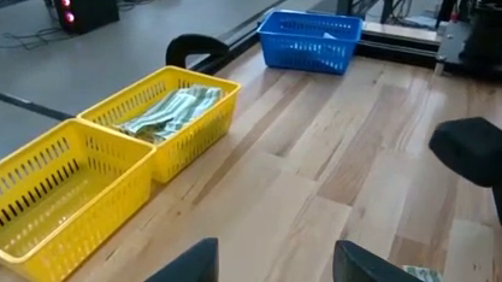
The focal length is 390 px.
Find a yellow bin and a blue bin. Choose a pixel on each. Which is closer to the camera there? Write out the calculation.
Yellow bin: pixel (47, 203), depth ≈ 38.0 cm
Blue bin: pixel (307, 40), depth ≈ 58.4 cm
Depths: 38.0 < 58.4
Closer: yellow bin
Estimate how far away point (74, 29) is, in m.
3.250
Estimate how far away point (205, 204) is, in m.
0.385
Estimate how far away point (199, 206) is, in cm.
38.2
